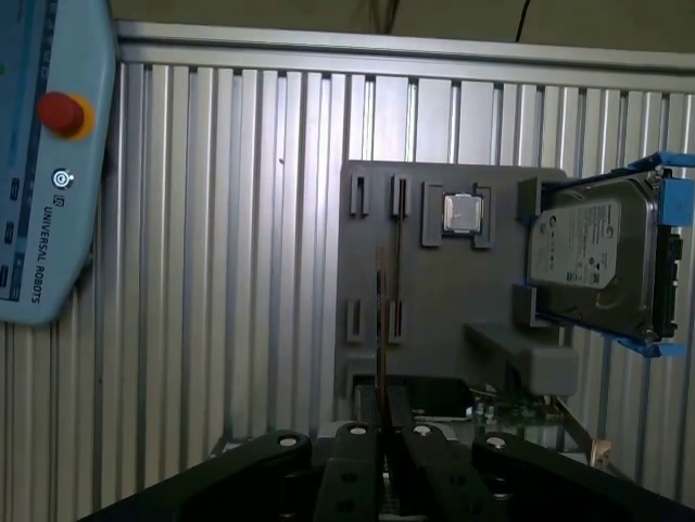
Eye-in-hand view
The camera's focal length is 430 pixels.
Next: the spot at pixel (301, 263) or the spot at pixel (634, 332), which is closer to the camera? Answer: The spot at pixel (634, 332)
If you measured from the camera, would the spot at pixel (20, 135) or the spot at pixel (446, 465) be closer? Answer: The spot at pixel (446, 465)
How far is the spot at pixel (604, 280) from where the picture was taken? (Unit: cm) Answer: 28.4 centimetres
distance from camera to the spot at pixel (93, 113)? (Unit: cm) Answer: 33.8 centimetres
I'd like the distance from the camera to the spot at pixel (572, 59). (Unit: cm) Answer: 38.9 centimetres
